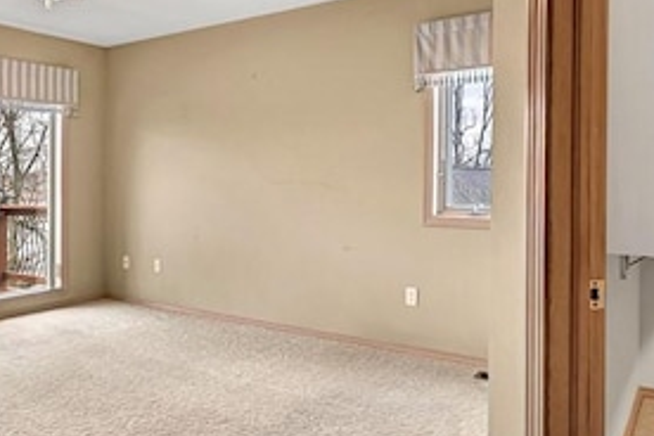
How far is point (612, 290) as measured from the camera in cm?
264

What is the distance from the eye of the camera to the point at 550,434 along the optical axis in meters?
1.49

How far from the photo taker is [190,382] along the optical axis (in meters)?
3.73

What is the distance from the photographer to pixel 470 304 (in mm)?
4417

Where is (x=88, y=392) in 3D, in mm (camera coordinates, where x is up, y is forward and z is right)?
(-975, 3445, -1348)

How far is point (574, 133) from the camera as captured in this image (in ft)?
4.73

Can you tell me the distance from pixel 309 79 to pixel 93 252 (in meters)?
2.76

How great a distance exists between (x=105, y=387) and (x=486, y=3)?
3312 millimetres

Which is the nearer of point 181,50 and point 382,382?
point 382,382

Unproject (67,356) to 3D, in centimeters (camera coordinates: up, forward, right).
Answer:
(-93, 407, -175)

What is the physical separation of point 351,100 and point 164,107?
188 centimetres

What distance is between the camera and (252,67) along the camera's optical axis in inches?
202

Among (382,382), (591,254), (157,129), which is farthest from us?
(157,129)

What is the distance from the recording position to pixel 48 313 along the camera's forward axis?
525 cm

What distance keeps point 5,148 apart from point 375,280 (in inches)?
133

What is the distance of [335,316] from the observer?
4881 mm

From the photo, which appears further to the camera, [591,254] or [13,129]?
[13,129]

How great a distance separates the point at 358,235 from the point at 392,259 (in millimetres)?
295

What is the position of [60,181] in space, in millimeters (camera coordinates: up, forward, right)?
(339, 5549, -2487)

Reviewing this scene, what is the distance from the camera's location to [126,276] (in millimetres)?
5951

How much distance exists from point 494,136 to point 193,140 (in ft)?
13.6

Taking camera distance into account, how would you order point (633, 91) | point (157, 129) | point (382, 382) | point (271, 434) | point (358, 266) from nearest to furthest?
point (633, 91) < point (271, 434) < point (382, 382) < point (358, 266) < point (157, 129)

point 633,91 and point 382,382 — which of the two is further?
point 382,382
